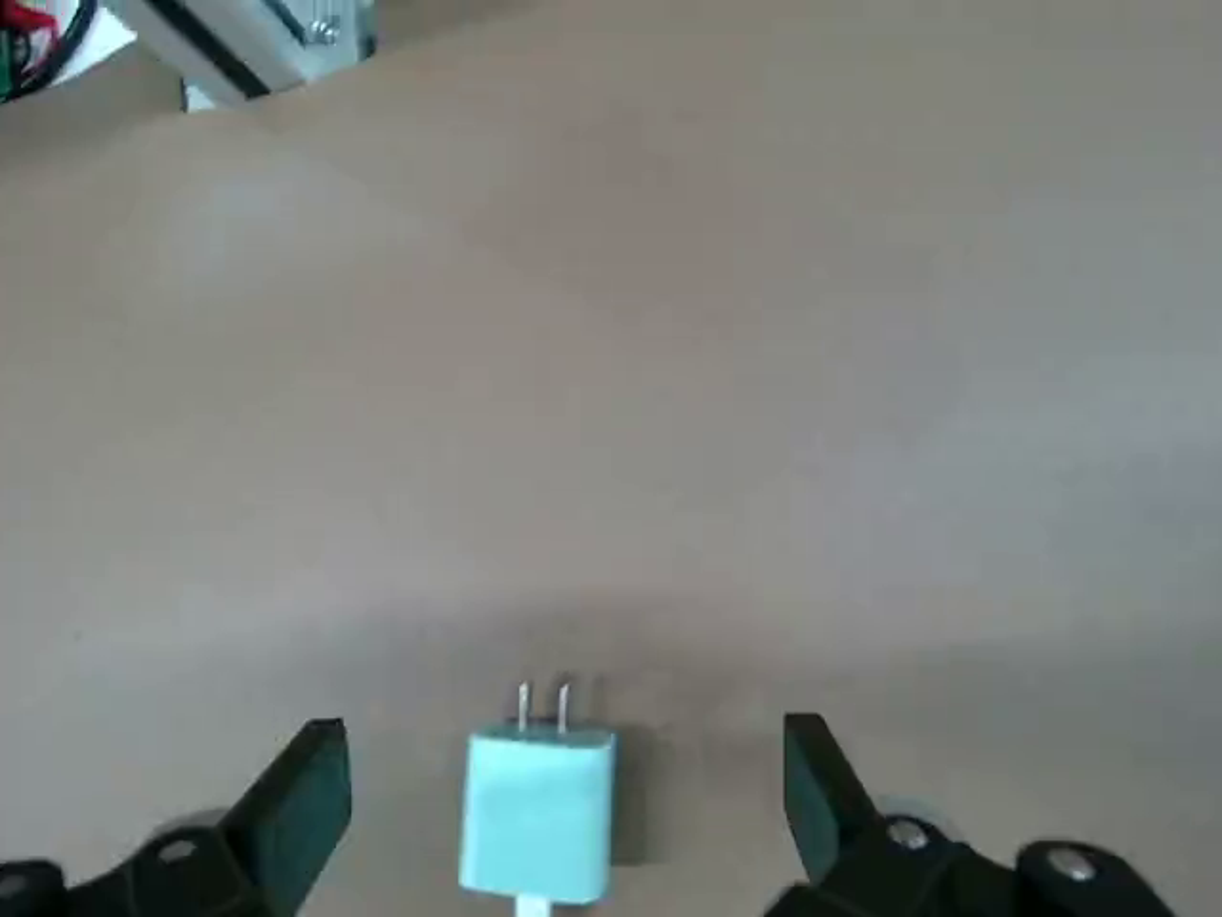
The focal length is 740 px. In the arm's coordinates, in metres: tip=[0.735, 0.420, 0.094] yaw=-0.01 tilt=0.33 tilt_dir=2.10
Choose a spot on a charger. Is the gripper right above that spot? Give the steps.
Charger: at (541, 774)
Going straight down, the gripper lands at: (633, 674)
Offset right in the picture ≈ -0.024 m
Offset up in the picture ≈ -0.025 m
Picture right, in the arm's axes = (cos(yaw), sin(yaw)) = (cos(-0.01), sin(-0.01)) = (1.000, -0.010)
Picture up, in the arm's axes = (-sin(yaw), cos(yaw)) = (0.010, 1.000)
Move = offset right × picture right + offset up × picture up = -0.024 × (1.000, -0.010) + (-0.025) × (0.010, 1.000) = (-0.024, -0.025) m
Target = tip + move = (0.735, 0.420) + (-0.024, -0.025) = (0.711, 0.395) m
Length of the move = √((-0.024)² + (-0.025)²) = 0.035 m
Lined up (within 0.02 m)? 0.035 ≥ 0.02, so no
